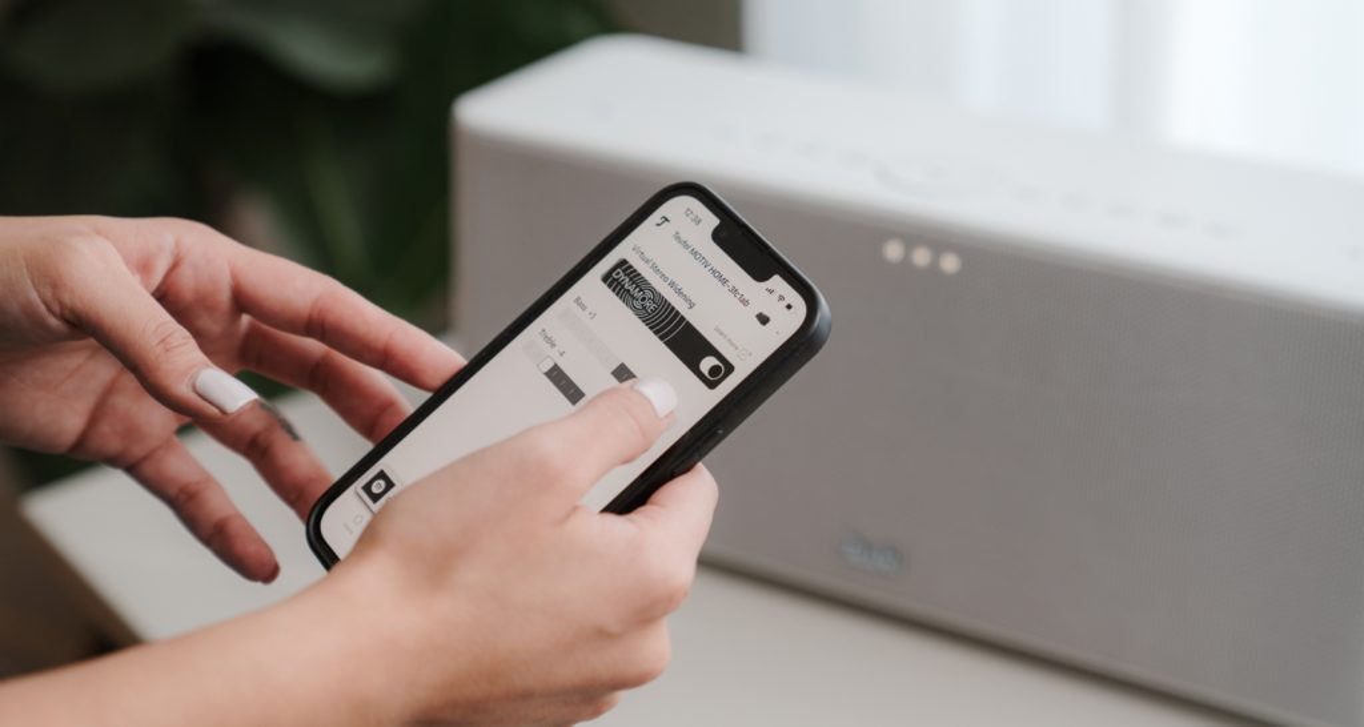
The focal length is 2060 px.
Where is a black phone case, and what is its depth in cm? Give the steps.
Location: (691, 436)
Edge pixels: (311, 513), (822, 296)
Size in pixels = √((822 − 311)² + (513 − 296)²) = 555 px
Physical size ≈ 15.1 cm
Depth = focal length × physical size / size in pixels = 2060 × 15.1 / 555 = 56.0 cm
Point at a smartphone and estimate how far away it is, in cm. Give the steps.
Location: (610, 338)
Edge pixels: (307, 526), (790, 265)
Size in pixels = √((790 − 307)² + (526 − 265)²) = 549 px
Physical size ≈ 15.7 cm
Depth = focal length × physical size / size in pixels = 2060 × 15.7 / 549 = 58.9 cm
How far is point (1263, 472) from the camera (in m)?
0.616
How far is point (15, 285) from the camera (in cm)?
57.2
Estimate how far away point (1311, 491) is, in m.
0.612
